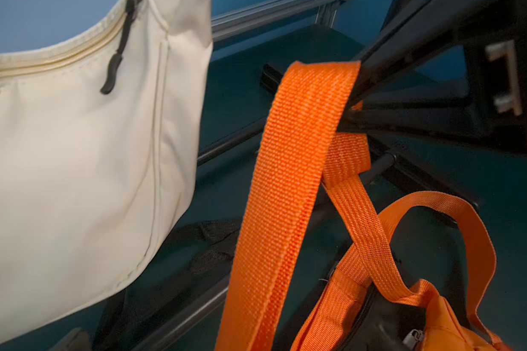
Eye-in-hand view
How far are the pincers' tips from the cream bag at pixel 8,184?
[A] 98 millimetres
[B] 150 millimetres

[B]

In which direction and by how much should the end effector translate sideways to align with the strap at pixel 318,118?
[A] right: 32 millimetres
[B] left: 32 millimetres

[A]

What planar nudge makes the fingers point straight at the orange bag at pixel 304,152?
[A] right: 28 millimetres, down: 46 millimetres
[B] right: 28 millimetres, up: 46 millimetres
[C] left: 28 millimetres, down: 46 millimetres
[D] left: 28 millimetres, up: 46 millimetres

[B]

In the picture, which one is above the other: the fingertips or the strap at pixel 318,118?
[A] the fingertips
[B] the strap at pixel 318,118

[B]

